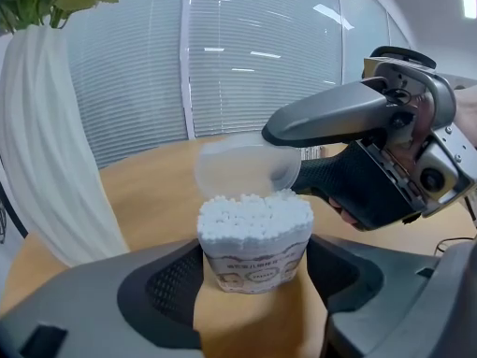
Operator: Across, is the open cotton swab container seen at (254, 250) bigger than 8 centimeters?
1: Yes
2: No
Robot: 2
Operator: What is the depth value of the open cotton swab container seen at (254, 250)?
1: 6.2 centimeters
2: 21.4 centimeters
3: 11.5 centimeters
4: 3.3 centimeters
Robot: 1
